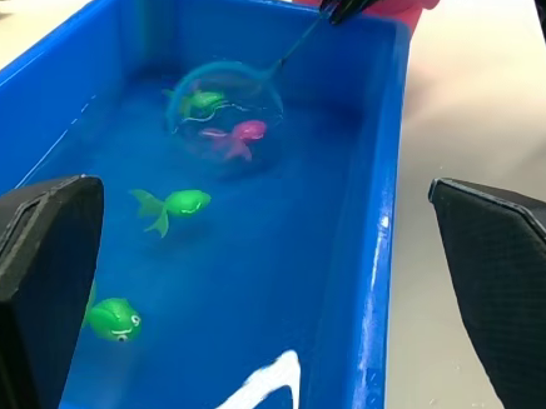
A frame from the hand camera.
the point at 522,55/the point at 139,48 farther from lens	The point at 522,55.
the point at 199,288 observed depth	220 millimetres.
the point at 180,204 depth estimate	246 millimetres.
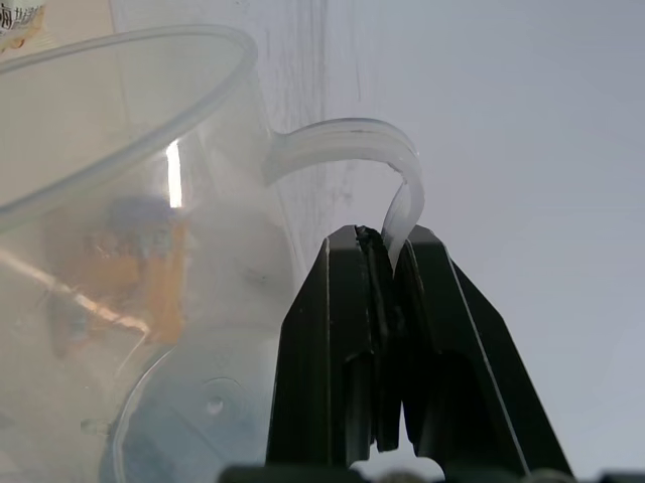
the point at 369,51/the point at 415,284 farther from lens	The point at 369,51.
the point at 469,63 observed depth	478 millimetres.
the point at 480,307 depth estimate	65 millimetres.
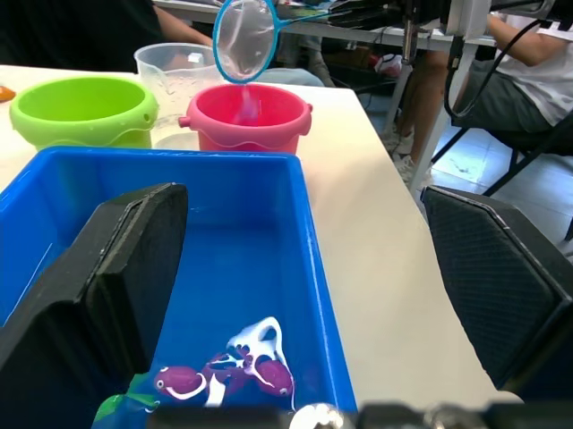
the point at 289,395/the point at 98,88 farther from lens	The point at 98,88.
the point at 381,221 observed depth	360 millimetres.
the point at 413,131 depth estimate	1571 millimetres.
